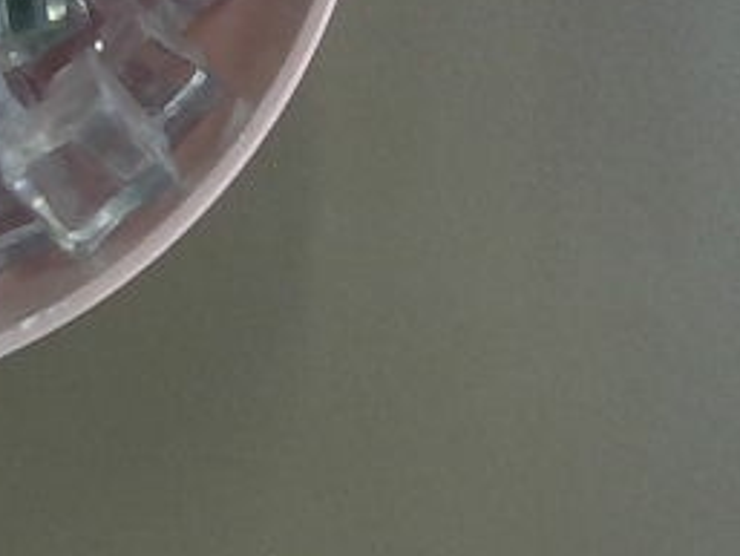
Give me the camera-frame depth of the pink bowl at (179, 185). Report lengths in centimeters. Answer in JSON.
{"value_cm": 21.6}
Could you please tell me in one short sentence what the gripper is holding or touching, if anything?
No gripper is visible in the photo, and nothing is seen being held.
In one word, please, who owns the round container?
Unknown
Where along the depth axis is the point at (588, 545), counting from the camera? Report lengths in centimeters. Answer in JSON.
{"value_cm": 31.8}
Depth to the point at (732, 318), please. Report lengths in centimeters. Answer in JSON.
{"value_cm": 32.0}
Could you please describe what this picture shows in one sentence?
A round, pinkish container holding clear, cube-like pieces is partly visible in the upper left corner, on a plain grey-green surface.
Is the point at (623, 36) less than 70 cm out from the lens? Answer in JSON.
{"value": true}
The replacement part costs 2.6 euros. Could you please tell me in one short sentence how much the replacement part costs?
The replacement part costs 2.6 euros.
